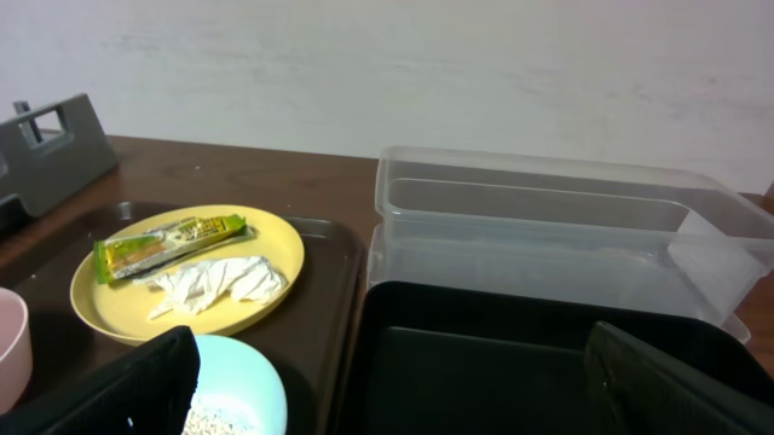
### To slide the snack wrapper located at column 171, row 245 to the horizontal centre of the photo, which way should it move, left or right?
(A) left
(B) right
B

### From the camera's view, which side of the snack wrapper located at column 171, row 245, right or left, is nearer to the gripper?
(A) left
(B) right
B

